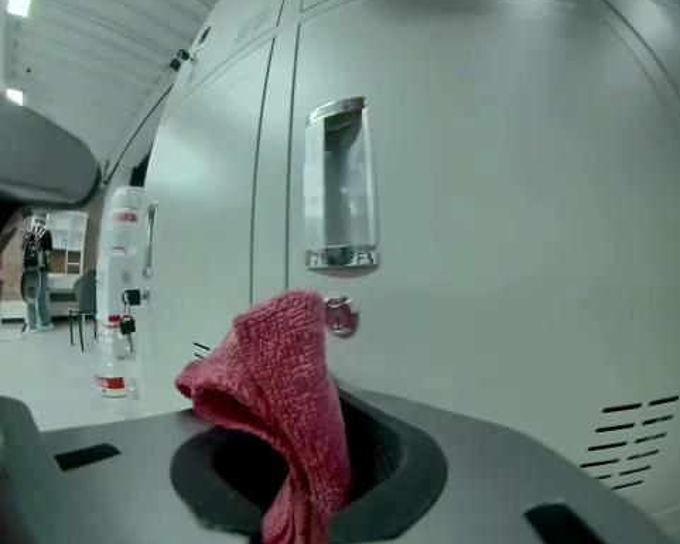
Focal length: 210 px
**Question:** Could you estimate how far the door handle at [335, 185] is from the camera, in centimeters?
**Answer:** 11.6 cm

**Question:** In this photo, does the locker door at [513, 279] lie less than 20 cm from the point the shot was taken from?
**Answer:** yep

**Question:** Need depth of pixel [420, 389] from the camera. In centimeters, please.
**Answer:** 9.0 cm

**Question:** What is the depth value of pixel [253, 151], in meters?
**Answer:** 0.149 m

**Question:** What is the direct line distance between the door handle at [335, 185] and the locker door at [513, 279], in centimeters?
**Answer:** 9.8 cm

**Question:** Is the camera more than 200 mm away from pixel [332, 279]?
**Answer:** nope

